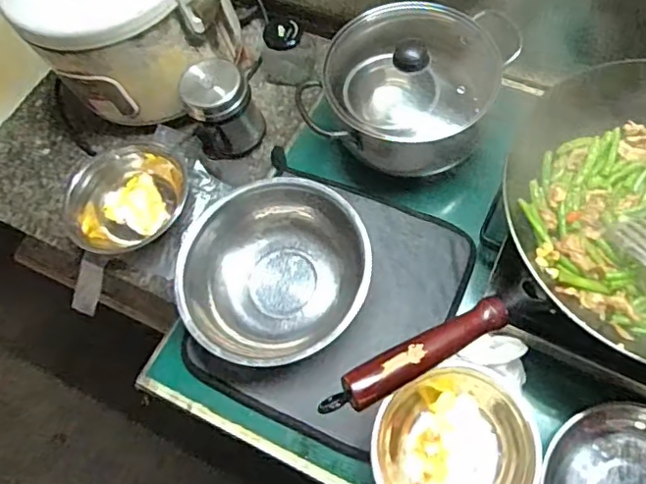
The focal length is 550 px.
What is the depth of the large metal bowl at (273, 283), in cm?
64.3
